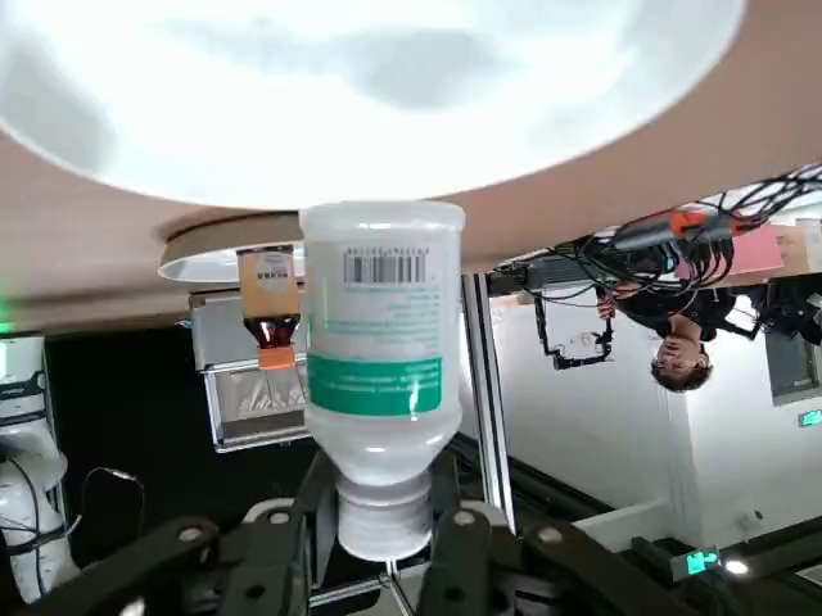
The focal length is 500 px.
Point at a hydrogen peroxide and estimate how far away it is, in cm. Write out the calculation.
Location: (383, 348)
Edge pixels: (382, 202), (382, 561)
Apparent span = 561 − 202 = 359 px
Real span ≈ 9.9 cm
Distance from the camera = focal length × real span / apparent span = 500 × 9.9 / 359 = 13.8 cm
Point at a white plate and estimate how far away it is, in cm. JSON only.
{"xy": [373, 91], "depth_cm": 15.9}
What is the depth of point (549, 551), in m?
0.097
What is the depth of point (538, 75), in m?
0.160
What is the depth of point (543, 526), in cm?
10.4
